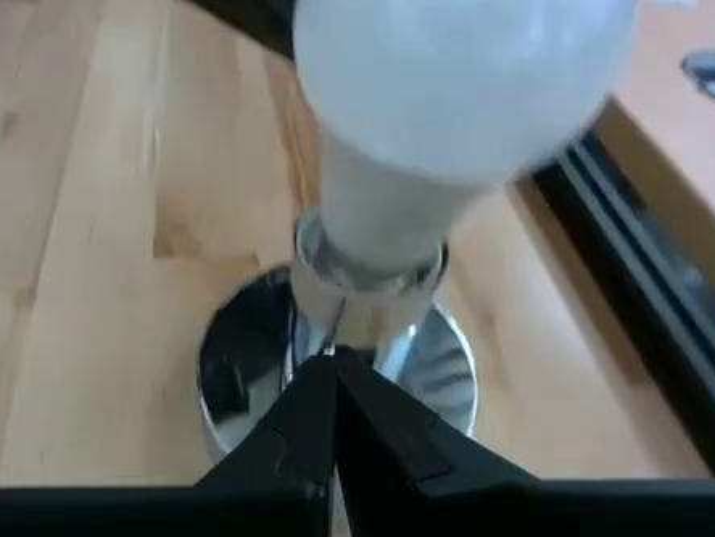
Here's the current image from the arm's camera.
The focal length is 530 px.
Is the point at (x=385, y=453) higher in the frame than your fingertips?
No
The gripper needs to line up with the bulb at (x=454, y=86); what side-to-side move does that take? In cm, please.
1.5 centimeters right
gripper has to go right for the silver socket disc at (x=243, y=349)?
No
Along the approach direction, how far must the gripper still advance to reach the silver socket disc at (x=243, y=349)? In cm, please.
6.3 centimeters
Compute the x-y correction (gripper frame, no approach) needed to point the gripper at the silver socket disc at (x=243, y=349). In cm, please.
2.7 centimeters left / 2.6 centimeters down
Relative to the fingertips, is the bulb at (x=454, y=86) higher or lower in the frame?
Higher
